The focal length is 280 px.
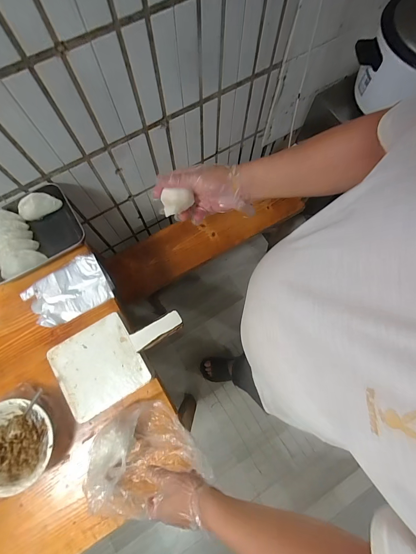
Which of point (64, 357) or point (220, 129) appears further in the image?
point (220, 129)

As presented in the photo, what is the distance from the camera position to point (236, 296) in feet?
4.55

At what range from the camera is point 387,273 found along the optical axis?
0.22 meters

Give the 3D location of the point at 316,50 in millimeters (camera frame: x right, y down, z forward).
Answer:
(337, -700, 853)

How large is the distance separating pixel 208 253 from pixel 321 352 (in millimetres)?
854

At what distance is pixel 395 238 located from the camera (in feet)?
0.75

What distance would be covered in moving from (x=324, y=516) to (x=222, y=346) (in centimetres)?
79.3

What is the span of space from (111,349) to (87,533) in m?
0.36

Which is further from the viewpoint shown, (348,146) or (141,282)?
(141,282)

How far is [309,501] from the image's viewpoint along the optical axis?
3.809ft

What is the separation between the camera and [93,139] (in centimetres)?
69.1

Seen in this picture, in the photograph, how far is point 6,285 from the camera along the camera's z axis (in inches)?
27.35

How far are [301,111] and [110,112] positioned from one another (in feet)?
2.63

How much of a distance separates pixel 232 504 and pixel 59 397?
1.476ft

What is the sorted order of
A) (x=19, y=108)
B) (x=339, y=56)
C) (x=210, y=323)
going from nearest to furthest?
(x=19, y=108)
(x=339, y=56)
(x=210, y=323)

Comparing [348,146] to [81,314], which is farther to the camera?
[81,314]

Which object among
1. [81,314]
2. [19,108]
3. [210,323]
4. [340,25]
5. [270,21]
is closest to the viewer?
[19,108]

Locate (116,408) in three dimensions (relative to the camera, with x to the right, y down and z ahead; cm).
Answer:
(-20.8, 30.1, 63.0)

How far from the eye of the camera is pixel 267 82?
2.791ft

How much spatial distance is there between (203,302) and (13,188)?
2.916 ft

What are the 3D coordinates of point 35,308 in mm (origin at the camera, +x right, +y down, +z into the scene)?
(-424, 78, 680)

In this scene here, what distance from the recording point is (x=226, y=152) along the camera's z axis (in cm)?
103.0

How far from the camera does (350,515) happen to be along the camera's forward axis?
114.1 centimetres
